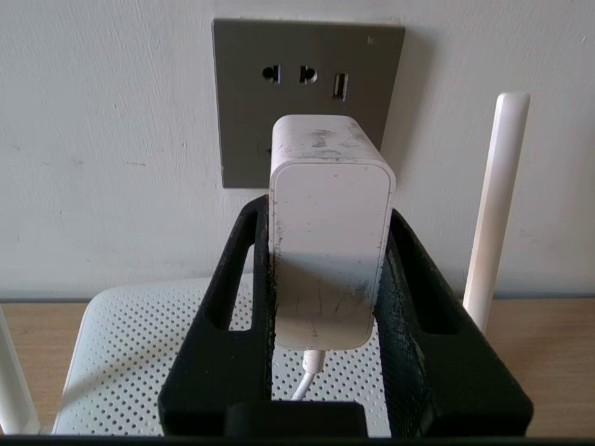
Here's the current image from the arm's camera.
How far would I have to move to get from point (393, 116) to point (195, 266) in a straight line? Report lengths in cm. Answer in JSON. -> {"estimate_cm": 16.2}
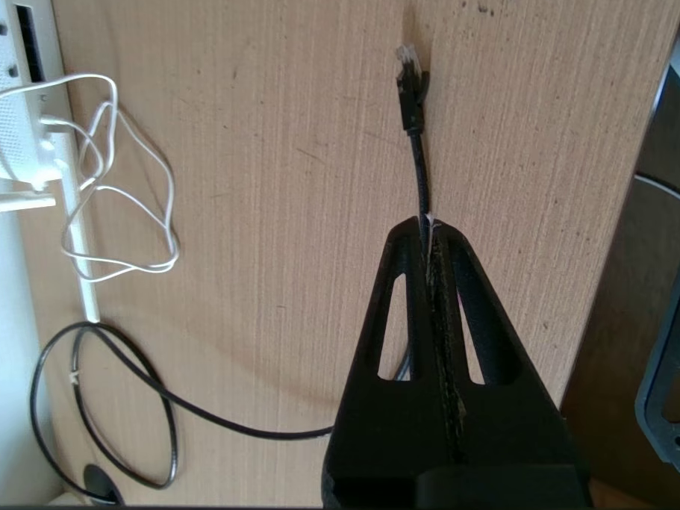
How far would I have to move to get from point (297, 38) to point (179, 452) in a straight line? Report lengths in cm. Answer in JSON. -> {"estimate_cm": 39.4}
